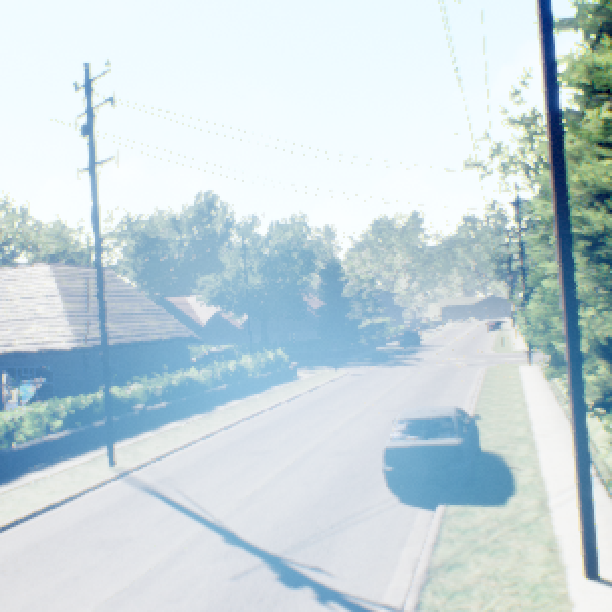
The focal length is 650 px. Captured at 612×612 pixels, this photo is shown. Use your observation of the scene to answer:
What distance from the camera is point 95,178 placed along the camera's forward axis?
62.0ft

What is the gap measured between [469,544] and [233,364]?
26183 mm

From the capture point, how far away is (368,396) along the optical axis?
3176 cm

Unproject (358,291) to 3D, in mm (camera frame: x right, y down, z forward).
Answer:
(5470, -1528, 70645)

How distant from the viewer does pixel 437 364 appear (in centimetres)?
4736

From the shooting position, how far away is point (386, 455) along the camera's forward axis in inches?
567

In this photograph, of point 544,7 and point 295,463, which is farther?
point 295,463

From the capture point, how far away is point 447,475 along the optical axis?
13.9m

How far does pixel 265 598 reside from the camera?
9.49 m

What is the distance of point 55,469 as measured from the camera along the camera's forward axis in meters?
18.7

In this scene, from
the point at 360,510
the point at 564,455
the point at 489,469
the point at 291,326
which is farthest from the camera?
the point at 291,326

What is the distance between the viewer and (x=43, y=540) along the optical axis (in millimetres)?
12615

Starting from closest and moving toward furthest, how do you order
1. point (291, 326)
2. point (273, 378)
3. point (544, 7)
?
point (544, 7)
point (273, 378)
point (291, 326)

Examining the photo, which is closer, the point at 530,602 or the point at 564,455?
the point at 530,602

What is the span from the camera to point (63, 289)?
101ft

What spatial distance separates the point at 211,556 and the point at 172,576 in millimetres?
978

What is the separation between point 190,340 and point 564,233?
29.0m

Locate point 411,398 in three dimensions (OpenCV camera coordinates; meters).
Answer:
(4.72, 4.27, 30.13)

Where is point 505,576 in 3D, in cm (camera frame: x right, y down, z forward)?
(288, 395, 969)

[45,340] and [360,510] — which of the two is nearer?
[360,510]

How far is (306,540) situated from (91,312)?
21529 millimetres

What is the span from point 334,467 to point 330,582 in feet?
24.5

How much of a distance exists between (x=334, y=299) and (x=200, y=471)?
46.1 metres
